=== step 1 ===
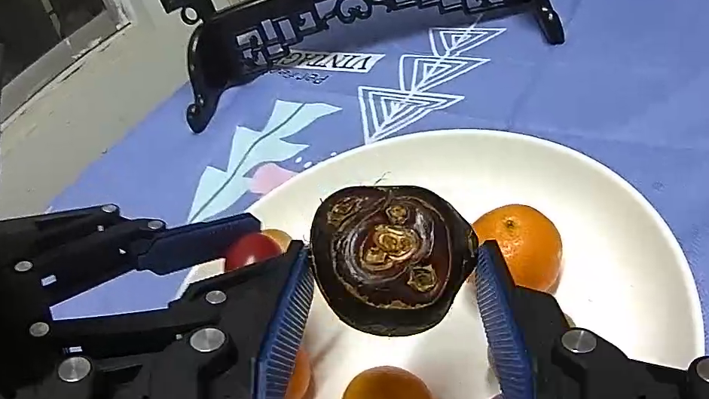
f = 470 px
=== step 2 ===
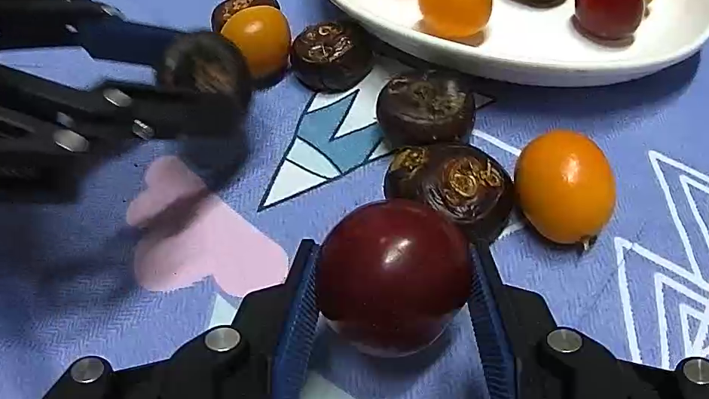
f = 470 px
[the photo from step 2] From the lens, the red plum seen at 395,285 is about 100 mm away.
